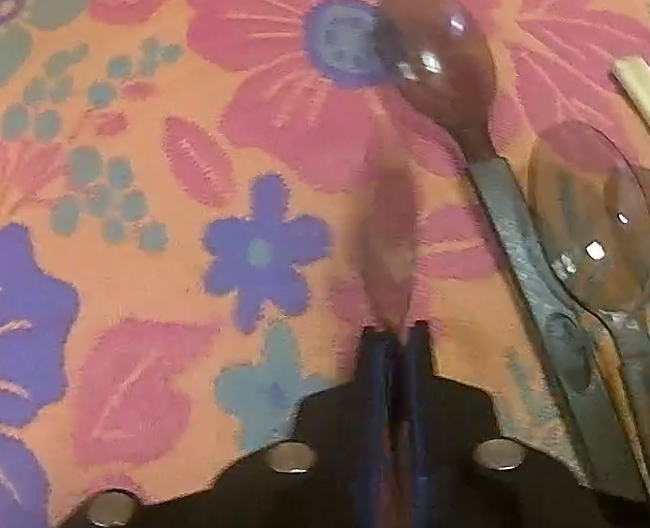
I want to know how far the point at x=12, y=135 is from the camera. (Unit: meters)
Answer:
The camera is 0.158 m from the point at x=12, y=135.
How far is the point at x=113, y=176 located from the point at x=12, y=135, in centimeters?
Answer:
That's roughly 4.2 cm.
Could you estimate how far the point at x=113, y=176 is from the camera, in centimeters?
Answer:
15.2 cm.
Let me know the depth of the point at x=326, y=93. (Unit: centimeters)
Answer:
16.0 cm from the camera.
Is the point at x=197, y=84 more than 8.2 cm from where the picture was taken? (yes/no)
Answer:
Yes.
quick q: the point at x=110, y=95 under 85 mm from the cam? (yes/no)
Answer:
No.
